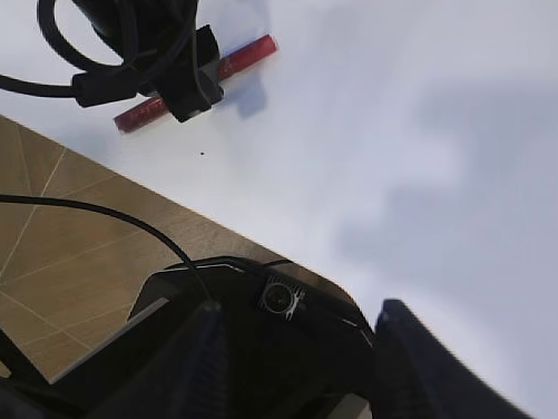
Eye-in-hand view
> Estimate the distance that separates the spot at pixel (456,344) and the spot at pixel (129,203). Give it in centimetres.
105.9 cm.
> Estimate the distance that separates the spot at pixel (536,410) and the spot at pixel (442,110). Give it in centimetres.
18.6 cm.
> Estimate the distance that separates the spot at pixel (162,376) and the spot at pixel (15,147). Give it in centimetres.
146.5 cm.
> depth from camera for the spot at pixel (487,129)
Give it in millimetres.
338 mm.
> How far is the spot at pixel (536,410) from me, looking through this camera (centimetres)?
30.8 cm.
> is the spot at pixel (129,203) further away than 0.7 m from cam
Yes.
